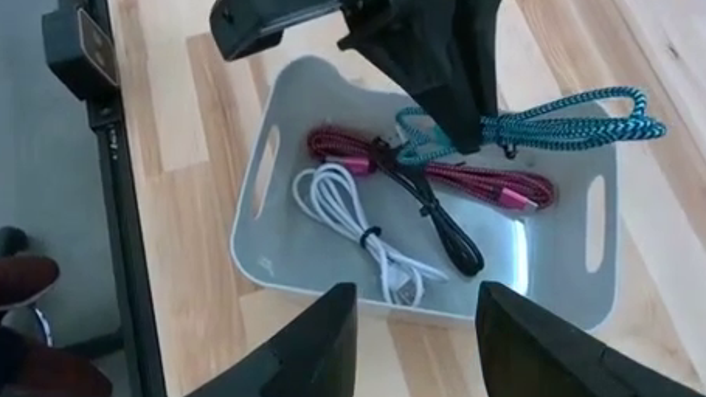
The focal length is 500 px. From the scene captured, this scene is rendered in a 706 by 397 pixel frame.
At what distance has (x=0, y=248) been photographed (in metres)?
1.179

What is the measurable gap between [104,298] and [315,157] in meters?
1.013

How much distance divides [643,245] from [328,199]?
217 millimetres

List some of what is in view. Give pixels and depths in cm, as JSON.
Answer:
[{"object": "tray", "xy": [551, 264], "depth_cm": 31.0}]

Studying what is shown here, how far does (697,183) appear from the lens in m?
0.350

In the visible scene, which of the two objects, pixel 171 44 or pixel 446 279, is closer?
pixel 446 279

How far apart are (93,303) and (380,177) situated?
1.045 metres

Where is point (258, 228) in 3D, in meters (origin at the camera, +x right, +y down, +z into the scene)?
(-0.056, 0.018, 0.300)

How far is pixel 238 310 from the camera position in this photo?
32.9 centimetres

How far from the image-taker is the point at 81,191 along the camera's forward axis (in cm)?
128.0

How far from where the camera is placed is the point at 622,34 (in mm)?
400

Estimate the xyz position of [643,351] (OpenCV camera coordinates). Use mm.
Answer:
(187, 98, 313)

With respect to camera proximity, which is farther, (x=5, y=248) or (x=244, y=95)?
(x=5, y=248)

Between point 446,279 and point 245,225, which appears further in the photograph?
point 446,279

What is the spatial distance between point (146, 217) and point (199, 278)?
5.9 cm

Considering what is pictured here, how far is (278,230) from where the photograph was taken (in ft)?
1.080

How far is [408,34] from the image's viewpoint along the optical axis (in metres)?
0.222

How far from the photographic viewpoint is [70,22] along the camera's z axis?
340 mm
